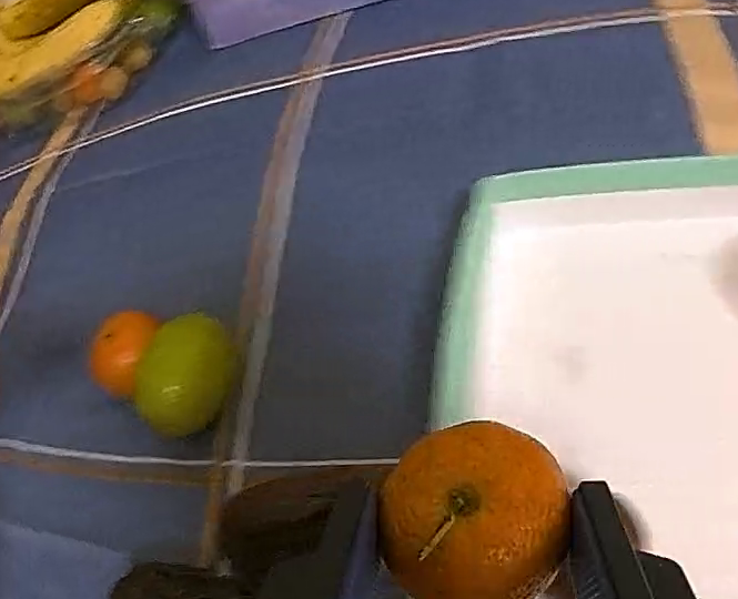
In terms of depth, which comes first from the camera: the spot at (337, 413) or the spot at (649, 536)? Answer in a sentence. Comparing the spot at (337, 413) with the spot at (649, 536), the nearer to the camera is the spot at (649, 536).
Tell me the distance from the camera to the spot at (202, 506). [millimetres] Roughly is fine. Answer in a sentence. The spot at (202, 506) appears at a camera distance of 254 mm.
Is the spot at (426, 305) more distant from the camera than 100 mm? yep
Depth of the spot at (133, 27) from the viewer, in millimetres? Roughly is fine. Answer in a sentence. The estimated depth of the spot at (133, 27) from the camera is 444 mm.
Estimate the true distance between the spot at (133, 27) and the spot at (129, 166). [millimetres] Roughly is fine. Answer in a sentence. In the real scene, the spot at (133, 27) and the spot at (129, 166) are separated by 123 mm, point to point.
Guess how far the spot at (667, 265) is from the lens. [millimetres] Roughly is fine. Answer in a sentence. The range from the camera to the spot at (667, 265) is 229 mm.
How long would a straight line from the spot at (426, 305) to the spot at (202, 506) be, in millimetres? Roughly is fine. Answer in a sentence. In the real scene, the spot at (426, 305) and the spot at (202, 506) are separated by 118 mm, point to point.
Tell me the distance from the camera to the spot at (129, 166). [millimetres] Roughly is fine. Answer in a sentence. Looking through the camera, the spot at (129, 166) is about 401 mm away.
